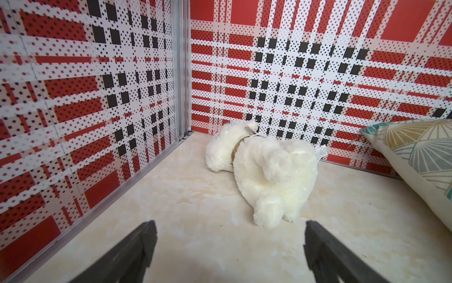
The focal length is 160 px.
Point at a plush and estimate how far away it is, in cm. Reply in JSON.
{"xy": [269, 172], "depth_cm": 22.4}
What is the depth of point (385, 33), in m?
0.361
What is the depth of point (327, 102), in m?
0.450
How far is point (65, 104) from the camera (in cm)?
22.4
